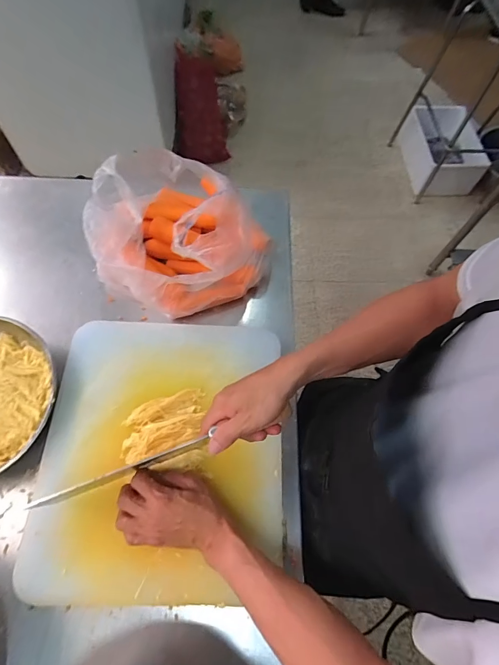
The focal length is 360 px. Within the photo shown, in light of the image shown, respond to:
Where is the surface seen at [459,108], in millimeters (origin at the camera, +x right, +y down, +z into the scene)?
(1175, -1250, 2006)

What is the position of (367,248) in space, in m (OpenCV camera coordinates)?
(0.619, -0.441, 1.885)

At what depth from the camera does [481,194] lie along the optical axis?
1.959m

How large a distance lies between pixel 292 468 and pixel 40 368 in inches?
16.74

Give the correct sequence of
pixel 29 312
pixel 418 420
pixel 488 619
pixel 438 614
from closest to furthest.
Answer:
pixel 488 619
pixel 438 614
pixel 418 420
pixel 29 312

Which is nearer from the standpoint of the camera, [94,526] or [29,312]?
[94,526]

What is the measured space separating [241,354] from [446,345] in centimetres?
34.7

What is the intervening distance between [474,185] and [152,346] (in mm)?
2093

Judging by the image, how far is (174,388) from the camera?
57.3cm

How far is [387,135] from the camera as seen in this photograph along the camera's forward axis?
2.079 metres

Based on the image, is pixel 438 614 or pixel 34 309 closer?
pixel 438 614

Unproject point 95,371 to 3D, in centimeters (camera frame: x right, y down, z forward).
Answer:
(-24.4, 6.2, 56.9)

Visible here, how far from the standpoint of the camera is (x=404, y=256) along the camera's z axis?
1.831m

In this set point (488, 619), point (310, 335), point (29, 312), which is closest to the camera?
point (488, 619)

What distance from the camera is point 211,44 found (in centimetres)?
228.9

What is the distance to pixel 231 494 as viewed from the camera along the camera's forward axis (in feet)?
1.673

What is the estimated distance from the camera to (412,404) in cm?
31.9

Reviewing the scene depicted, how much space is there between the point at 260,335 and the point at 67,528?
0.384m

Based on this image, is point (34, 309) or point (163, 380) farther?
point (34, 309)

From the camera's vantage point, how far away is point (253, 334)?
61.4cm

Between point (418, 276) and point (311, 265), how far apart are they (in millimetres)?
529

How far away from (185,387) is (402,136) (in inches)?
84.02

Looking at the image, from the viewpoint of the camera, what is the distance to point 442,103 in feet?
6.416
